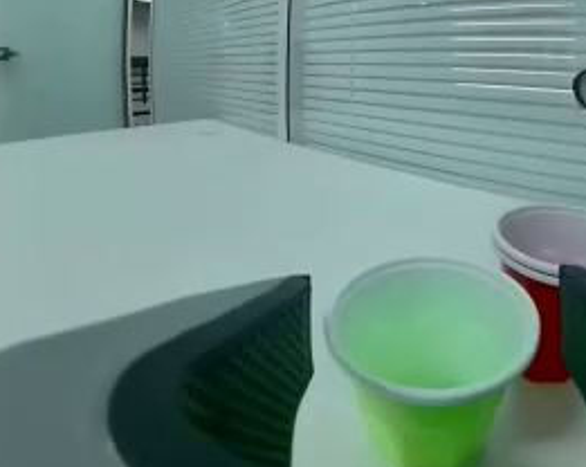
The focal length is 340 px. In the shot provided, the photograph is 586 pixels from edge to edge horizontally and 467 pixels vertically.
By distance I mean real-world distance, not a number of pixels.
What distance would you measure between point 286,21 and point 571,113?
58.3cm

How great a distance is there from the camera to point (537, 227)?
0.158 metres

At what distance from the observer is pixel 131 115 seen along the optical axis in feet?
7.720

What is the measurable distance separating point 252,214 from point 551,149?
39.5 cm

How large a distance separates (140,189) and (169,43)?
3.140ft

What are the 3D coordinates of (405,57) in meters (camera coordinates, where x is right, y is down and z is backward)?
(0.160, -0.268, -0.453)

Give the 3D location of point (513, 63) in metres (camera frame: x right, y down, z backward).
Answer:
(0.271, -0.207, -0.326)

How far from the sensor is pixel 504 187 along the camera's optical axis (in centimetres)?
39.7

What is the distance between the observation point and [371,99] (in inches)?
20.97

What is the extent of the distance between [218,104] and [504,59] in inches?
32.52

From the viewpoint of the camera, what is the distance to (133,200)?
520mm

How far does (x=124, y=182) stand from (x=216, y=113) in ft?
1.641

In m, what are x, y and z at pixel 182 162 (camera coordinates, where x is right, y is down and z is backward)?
(-0.214, -0.125, -0.679)

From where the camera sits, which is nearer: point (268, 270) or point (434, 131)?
point (268, 270)

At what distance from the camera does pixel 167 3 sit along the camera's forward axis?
119.7 centimetres

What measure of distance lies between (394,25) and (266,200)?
336mm

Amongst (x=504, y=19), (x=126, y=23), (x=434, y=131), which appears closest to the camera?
(x=504, y=19)

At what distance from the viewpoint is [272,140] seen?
0.777 metres

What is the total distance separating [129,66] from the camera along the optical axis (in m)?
2.187

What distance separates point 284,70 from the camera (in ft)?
2.226

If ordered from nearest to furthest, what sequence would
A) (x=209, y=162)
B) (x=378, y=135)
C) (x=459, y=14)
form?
(x=459, y=14) < (x=378, y=135) < (x=209, y=162)

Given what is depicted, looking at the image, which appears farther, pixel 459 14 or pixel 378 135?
pixel 378 135

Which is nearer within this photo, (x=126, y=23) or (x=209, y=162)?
(x=209, y=162)
